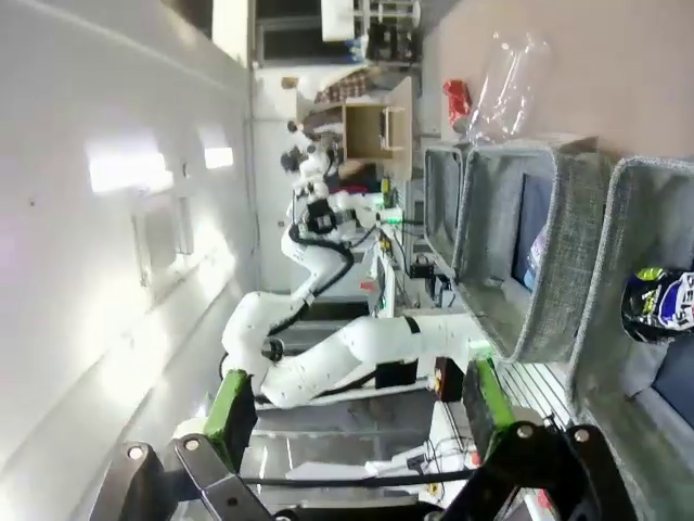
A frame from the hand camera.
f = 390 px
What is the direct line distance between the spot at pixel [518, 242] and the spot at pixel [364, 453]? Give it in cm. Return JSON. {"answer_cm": 336.1}
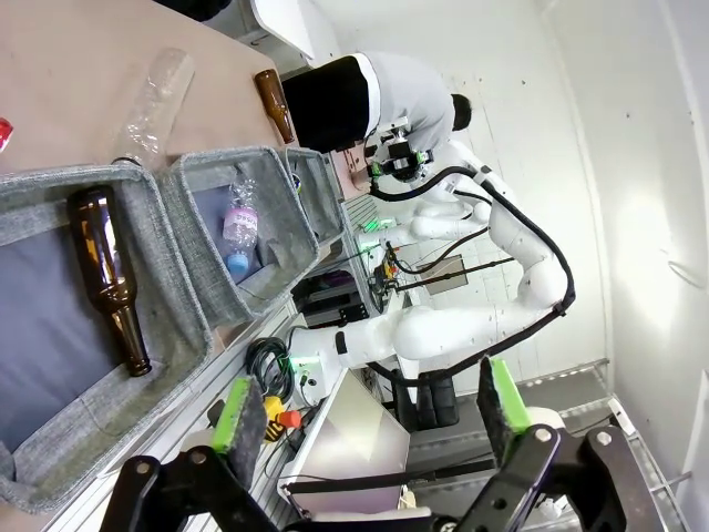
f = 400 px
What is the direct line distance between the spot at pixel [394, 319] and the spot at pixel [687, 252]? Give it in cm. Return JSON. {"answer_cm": 198.8}
